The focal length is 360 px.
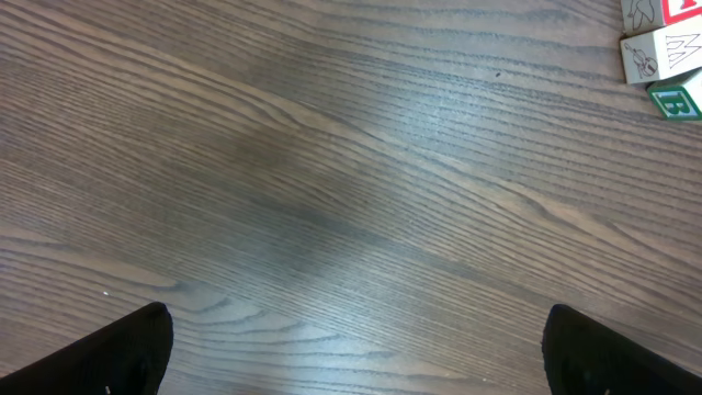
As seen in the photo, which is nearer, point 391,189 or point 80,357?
point 80,357

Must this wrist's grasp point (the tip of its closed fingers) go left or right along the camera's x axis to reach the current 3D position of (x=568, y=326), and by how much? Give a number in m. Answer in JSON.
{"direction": "right", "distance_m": 0.050}

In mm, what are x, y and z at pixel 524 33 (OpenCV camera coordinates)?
(118, -113, 243)

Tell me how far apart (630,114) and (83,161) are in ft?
1.311

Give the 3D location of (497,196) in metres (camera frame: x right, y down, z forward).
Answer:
(0.109, -0.001, 0.267)

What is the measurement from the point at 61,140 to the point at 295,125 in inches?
6.72

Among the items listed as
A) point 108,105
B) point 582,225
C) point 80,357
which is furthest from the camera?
point 582,225

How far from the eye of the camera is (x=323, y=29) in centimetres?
24.1

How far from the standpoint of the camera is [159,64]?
245mm

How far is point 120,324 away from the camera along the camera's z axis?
77mm

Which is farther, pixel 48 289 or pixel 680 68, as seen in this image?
pixel 48 289

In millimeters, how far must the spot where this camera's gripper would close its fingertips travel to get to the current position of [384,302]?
198

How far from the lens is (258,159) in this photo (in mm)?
260

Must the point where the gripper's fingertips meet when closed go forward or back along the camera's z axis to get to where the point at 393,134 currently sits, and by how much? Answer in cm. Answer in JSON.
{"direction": "forward", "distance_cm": 16.2}

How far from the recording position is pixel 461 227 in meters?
0.272

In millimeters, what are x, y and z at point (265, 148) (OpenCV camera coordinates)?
(-63, -36, 258)

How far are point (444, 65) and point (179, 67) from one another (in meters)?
0.184

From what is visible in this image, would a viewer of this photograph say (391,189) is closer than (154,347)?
No

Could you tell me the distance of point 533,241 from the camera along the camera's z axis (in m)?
0.275

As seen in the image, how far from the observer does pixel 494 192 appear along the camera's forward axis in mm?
267

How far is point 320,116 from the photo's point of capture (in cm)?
25.4

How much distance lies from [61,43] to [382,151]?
23.3 cm

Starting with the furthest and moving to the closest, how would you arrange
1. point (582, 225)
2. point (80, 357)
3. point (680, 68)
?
point (582, 225)
point (680, 68)
point (80, 357)

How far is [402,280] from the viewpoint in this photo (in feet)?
0.923

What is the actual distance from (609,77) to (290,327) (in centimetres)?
30.3

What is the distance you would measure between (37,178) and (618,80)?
427mm

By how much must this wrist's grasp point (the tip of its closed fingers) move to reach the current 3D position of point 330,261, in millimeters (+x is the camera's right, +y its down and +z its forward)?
(-16, 15, 182)
